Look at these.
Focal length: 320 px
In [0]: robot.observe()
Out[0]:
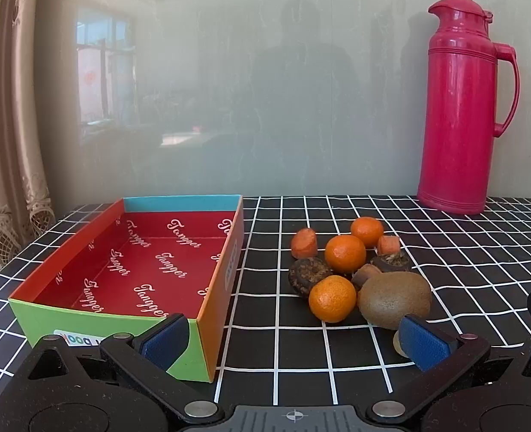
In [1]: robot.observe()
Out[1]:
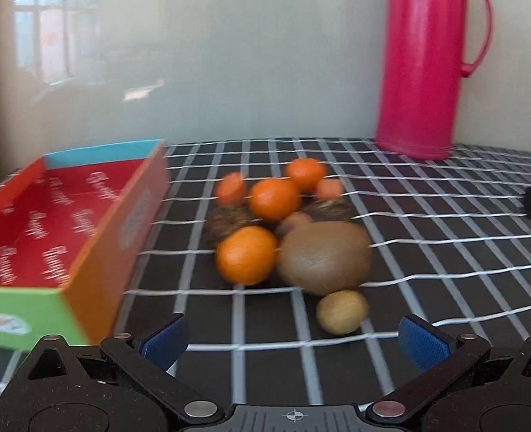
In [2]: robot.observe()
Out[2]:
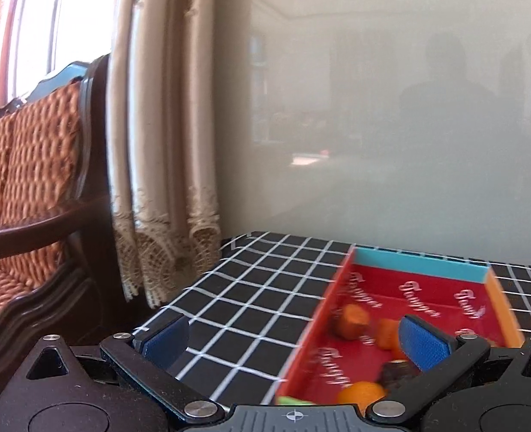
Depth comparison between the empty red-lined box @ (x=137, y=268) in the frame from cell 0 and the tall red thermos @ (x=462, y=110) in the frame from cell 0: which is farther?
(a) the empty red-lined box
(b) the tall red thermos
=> b
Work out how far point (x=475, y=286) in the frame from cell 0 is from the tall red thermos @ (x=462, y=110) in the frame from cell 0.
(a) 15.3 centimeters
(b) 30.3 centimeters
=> b
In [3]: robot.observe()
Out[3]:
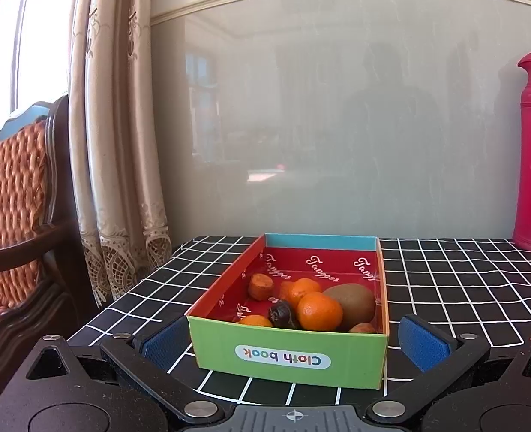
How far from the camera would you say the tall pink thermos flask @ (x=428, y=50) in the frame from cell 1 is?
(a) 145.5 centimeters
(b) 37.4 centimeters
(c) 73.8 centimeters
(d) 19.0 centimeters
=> b
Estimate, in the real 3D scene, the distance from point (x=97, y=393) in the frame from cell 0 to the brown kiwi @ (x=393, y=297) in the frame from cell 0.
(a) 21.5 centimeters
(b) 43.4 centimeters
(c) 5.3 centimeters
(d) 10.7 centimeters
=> a
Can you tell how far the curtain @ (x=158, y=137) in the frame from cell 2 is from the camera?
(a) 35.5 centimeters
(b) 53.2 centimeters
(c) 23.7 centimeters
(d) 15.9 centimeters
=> b
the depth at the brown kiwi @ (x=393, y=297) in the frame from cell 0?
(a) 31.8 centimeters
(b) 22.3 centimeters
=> b
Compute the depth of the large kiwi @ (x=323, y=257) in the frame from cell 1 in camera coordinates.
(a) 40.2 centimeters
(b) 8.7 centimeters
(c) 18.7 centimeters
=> c
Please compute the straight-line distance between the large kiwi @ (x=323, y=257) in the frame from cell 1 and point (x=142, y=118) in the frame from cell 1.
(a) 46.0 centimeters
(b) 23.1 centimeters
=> a
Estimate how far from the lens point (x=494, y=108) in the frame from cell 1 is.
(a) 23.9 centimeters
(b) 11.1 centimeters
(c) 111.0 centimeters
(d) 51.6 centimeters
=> d
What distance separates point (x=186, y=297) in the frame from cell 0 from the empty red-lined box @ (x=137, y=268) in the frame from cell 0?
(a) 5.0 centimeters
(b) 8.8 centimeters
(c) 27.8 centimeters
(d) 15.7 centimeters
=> b
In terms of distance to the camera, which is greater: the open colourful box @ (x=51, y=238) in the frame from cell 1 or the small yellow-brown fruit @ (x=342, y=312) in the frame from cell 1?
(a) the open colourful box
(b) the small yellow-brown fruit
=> a
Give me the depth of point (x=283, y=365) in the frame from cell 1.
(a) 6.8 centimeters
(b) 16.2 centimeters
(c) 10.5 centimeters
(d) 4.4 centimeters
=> b
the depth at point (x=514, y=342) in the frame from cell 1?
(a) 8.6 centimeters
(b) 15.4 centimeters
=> b
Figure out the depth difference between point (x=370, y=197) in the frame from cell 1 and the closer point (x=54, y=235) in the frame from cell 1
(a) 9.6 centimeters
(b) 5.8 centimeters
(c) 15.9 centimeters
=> b
